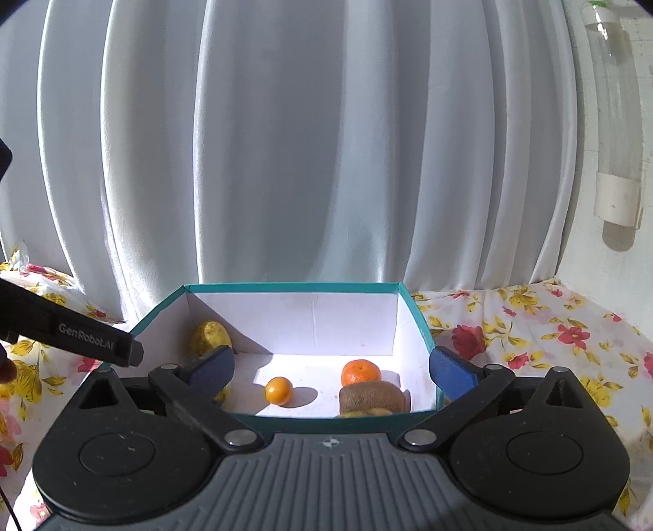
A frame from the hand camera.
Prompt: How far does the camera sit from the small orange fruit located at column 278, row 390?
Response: 30.4 centimeters

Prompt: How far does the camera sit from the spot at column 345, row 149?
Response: 41.9 centimeters

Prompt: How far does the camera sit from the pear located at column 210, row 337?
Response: 34.3 centimeters

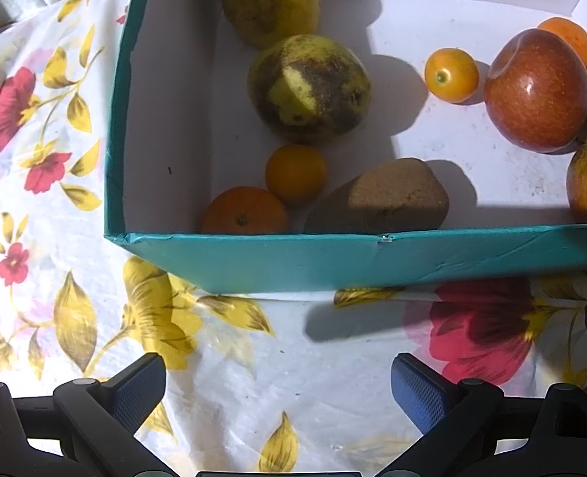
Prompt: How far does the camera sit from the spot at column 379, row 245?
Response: 11.3 centimeters

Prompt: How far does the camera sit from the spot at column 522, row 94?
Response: 17.7 centimeters

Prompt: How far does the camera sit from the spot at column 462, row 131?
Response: 22.5 centimeters

